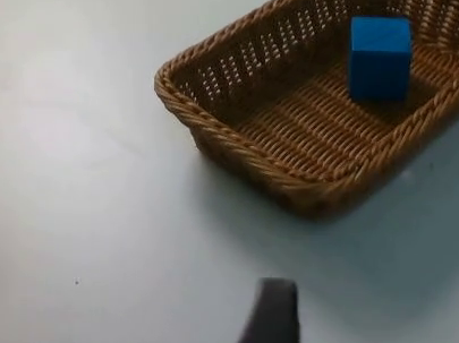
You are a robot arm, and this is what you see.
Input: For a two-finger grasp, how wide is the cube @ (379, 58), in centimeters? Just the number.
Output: 5
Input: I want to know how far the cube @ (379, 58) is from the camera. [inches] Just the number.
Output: 23
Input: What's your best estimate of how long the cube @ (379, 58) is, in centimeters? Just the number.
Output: 7
